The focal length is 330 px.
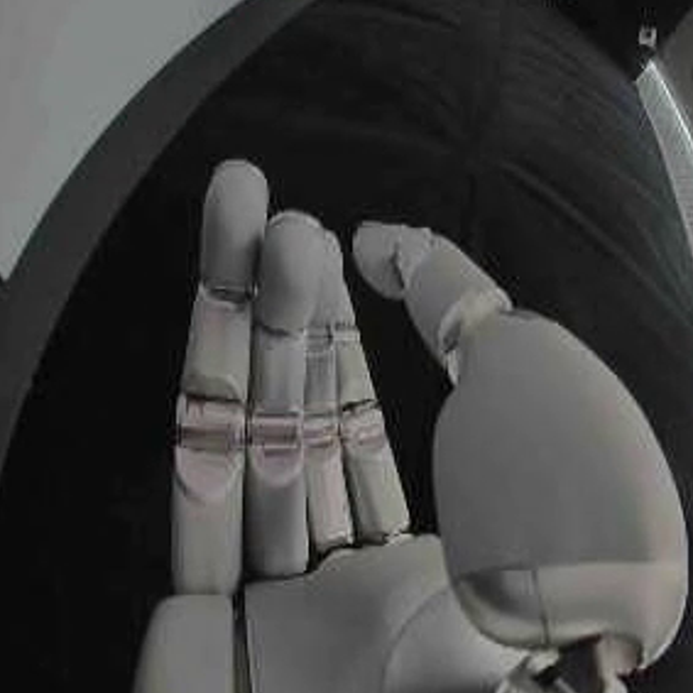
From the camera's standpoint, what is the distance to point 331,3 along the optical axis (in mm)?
1094

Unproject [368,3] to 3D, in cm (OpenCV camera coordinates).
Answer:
(3.8, -119.4, 114.9)

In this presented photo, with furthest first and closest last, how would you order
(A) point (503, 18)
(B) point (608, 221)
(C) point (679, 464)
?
(A) point (503, 18), (B) point (608, 221), (C) point (679, 464)

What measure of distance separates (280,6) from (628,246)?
4.727 feet

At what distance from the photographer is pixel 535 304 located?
80.4 centimetres

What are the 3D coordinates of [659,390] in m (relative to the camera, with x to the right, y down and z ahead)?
(1.088, 0.128, 0.806)

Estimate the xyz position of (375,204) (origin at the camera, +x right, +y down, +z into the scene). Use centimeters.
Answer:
(6.9, -29.0, 81.0)

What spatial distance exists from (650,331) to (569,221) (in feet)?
1.561

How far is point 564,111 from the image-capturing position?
1.239 m

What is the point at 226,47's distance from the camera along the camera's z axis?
0.258 meters

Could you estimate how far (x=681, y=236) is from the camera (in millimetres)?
1254

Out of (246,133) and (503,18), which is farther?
(503,18)

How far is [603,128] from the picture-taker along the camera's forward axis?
1326mm

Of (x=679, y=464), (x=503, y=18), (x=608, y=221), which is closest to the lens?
(x=679, y=464)

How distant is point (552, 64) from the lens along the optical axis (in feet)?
4.611

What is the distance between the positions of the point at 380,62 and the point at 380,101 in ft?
0.656

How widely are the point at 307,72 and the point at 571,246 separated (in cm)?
99.4

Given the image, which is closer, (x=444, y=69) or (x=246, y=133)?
(x=246, y=133)

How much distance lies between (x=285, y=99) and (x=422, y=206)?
487 mm

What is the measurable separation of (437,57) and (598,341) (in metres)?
1.069

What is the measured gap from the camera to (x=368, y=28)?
1078 millimetres

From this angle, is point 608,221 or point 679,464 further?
point 608,221

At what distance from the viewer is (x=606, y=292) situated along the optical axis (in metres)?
0.888
